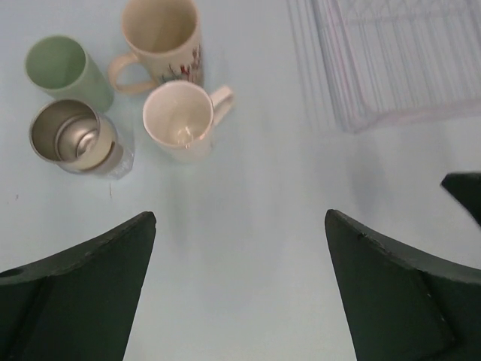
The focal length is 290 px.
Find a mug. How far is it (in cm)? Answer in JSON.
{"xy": [183, 116], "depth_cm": 42.2}
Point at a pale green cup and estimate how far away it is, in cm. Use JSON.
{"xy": [61, 68], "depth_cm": 40.7}
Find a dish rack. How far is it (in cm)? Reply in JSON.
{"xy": [401, 59], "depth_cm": 48.8}
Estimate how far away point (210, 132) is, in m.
0.360
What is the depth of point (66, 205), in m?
0.432
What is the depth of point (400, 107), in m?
0.472
